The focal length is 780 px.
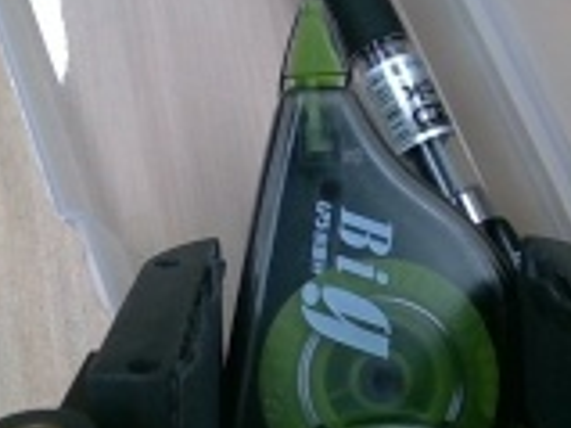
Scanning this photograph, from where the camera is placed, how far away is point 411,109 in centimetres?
11.3

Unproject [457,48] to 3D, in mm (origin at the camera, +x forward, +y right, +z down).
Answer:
(145, 32, -30)

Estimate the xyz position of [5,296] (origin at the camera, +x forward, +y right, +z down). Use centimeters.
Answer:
(13.5, -4.8, 1.4)

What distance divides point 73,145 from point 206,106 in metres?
0.025

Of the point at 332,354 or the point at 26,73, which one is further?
the point at 26,73

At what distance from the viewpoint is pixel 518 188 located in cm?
13.8

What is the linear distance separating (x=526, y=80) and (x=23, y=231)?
9.4cm

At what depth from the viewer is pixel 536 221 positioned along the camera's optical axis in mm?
136

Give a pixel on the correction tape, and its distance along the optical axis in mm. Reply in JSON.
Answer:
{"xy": [371, 408], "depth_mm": 84}

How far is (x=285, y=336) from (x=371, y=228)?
0.61 inches

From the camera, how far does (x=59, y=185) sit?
140 millimetres

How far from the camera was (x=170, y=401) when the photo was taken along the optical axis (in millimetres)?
69

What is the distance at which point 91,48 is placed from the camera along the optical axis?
0.146 m

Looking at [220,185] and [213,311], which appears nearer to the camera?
[213,311]

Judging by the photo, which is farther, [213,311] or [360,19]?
[360,19]

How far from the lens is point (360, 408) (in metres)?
0.085

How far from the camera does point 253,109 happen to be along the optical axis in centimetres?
14.2

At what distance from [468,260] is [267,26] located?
0.075 m
